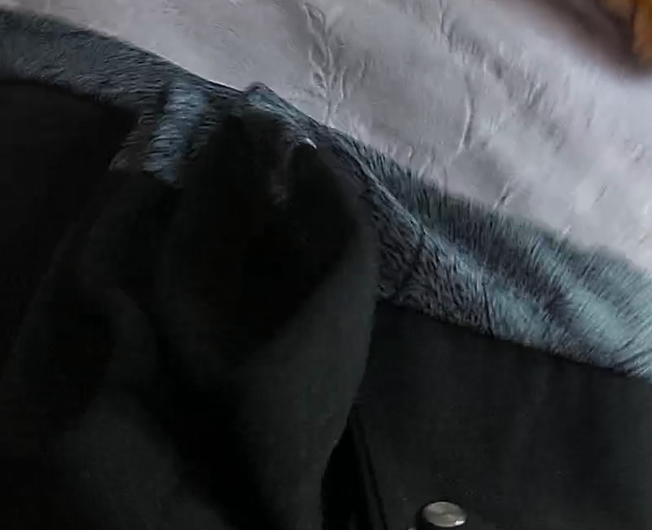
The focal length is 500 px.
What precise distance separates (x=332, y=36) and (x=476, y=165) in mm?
102

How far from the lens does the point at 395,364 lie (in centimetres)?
16.5

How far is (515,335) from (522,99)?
0.532 feet

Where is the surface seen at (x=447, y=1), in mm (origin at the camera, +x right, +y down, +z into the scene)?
(82, -175, 292)

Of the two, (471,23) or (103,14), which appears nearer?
(103,14)

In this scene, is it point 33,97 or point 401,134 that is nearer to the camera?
point 33,97

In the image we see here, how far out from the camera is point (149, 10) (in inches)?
8.61

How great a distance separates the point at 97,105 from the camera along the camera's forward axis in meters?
0.18

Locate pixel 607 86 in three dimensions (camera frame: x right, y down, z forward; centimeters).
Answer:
(21.3, -13.6, 31.6)

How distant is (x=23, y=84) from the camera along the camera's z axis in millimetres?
173

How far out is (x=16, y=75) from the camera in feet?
0.57

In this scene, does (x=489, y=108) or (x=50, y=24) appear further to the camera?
(x=489, y=108)

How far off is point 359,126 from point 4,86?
0.16m

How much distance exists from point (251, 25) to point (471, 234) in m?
0.15

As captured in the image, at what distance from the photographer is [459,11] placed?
0.953 ft

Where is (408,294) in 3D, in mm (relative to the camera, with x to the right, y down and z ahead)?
(30, 10, 177)

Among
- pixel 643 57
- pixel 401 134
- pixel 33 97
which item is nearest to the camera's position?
pixel 33 97

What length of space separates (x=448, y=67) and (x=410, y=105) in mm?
45

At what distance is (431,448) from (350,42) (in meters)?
0.20

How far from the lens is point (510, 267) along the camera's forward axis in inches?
7.58

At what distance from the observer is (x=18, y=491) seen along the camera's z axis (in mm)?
116

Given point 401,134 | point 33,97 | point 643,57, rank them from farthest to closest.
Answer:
point 643,57
point 401,134
point 33,97

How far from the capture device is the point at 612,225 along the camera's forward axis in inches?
10.52
